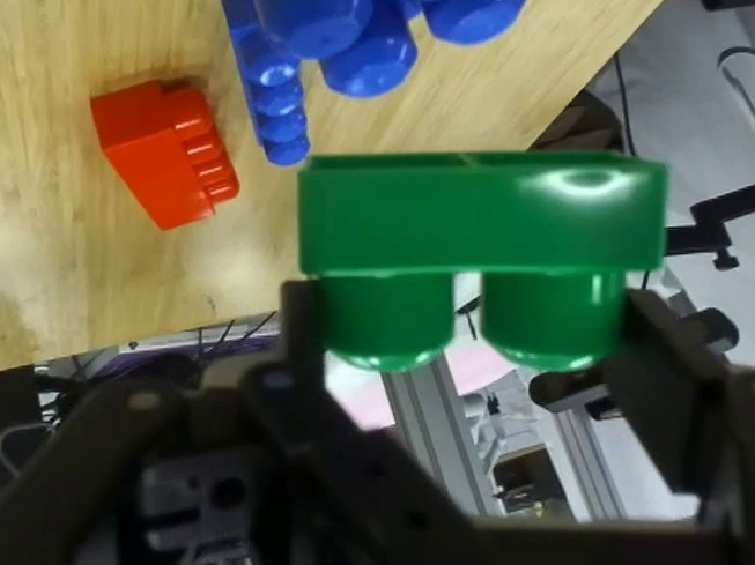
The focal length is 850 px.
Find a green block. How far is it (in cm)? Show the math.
Location: (538, 218)
Endpoints: (300, 262), (662, 260)
Apparent span = √((662 − 300)² + (262 − 260)²) = 362 px
True span ≈ 6.1 cm
Depth = focal length × true span / apparent span = 850 × 6.1 / 362 = 14.3 cm
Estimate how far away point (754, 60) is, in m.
0.783
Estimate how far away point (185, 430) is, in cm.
11.7
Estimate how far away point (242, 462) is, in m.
0.116
